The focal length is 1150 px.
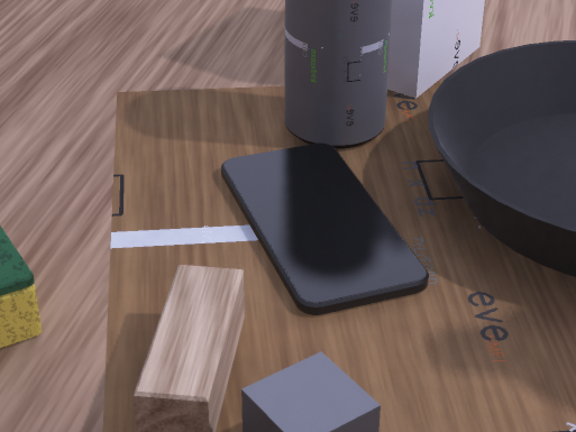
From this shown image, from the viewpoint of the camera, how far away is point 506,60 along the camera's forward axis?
0.75 metres

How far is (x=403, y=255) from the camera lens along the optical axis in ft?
2.05

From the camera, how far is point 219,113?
2.529 ft

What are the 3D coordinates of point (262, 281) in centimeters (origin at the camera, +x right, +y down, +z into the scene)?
(-1.4, 3.5, 61.9)

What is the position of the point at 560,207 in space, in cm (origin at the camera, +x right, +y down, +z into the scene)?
(16.1, -0.5, 67.3)

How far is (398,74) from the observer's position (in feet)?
2.59

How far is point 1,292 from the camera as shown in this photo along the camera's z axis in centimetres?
55.5

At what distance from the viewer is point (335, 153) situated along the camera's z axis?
0.71 m

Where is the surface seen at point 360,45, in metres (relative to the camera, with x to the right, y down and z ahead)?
(0.044, -0.103, 0.692)

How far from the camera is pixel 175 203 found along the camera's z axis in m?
0.68

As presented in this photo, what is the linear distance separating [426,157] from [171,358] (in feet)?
0.89

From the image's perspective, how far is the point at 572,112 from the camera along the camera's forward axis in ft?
2.52

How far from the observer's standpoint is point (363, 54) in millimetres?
696

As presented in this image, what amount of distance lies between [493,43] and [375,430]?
0.46 meters

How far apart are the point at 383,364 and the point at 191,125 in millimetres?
259
